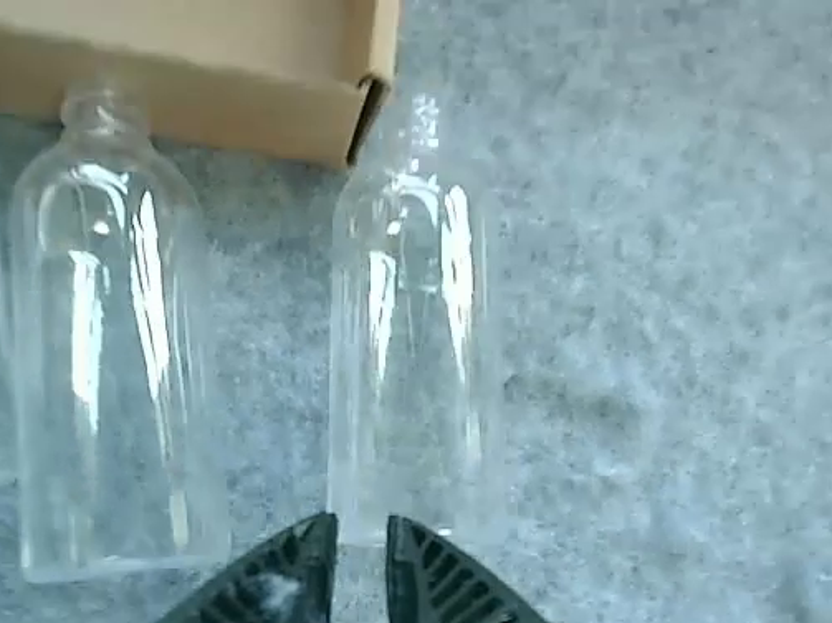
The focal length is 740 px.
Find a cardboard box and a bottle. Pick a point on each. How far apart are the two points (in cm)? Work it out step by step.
Cardboard box: at (280, 78), depth ≈ 17.1 cm
Bottle: at (123, 494), depth ≈ 17.9 cm
Offset in the image plane ≈ 10.4 cm
Depth offset = 17.9 - 17.1 = 0.8 cm
Distance = sqrt(offset in the image plane^2 + depth offset^2) = sqrt(10.4^2 + 0.8^2) = 10.4 cm
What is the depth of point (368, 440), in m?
0.19
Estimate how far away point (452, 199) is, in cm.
21.2
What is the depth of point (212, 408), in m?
0.19
